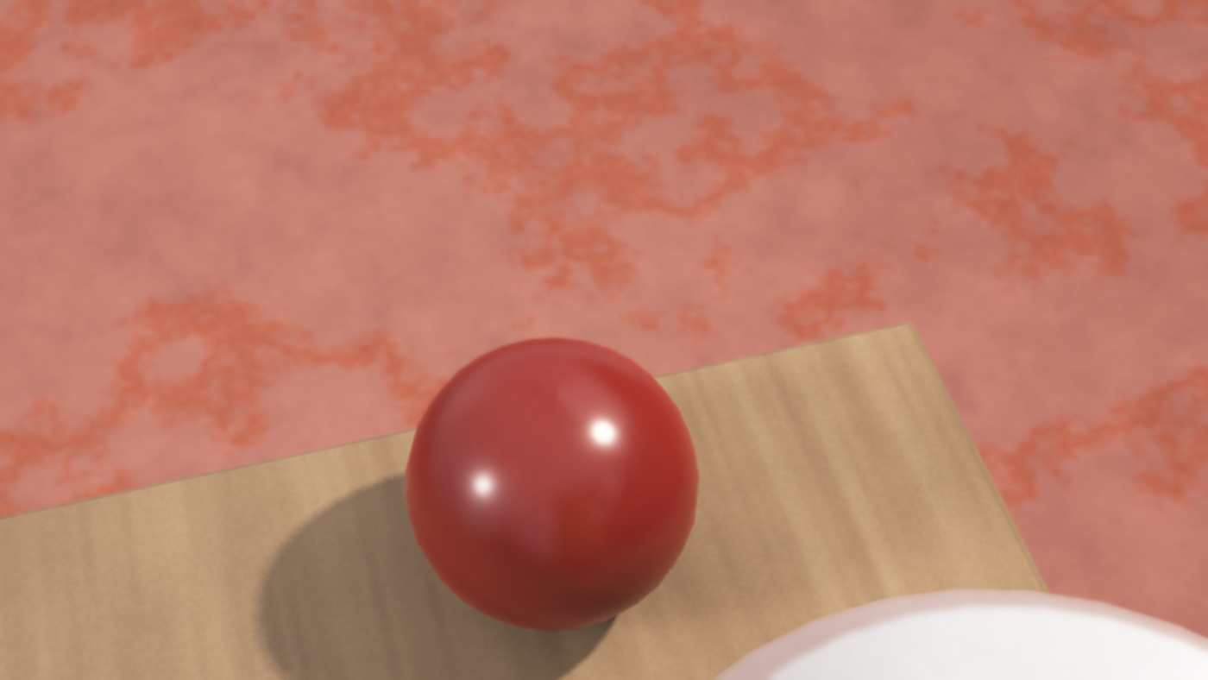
dist the spot at pixel 538,372 to the ball at 552,483 (millimetres): 17
the ball at 552,483 vs the spot at pixel 544,324 closest: ball at 552,483
the spot at pixel 1026,9 camera distance (millimetres): 1564
camera range to the spot at pixel 853,563 (millimetres): 280
the spot at pixel 861,669 distance to camera (millimetres): 130
